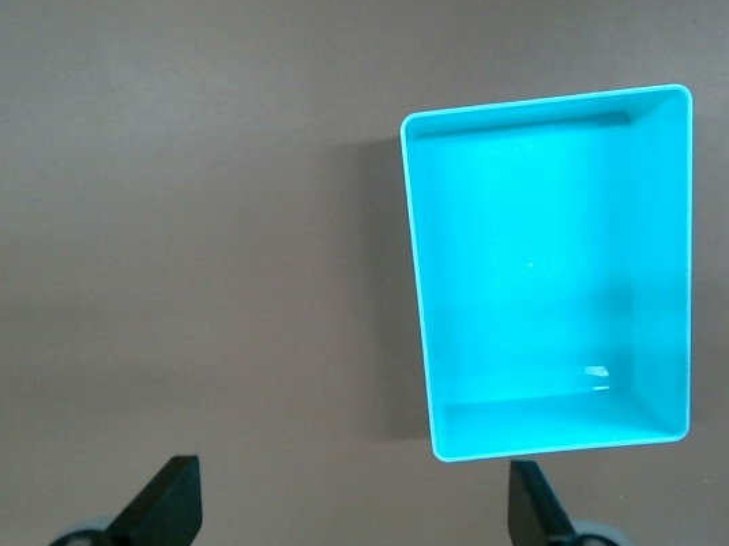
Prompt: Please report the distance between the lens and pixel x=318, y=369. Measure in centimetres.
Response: 59.3 centimetres

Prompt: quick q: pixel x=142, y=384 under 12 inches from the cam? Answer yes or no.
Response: no

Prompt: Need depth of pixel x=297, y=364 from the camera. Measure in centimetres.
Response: 59.3 centimetres

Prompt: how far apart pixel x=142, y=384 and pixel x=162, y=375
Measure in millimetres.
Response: 28 millimetres

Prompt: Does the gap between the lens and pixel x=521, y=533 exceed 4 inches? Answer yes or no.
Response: yes

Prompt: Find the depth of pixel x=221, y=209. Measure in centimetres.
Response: 56.8 centimetres

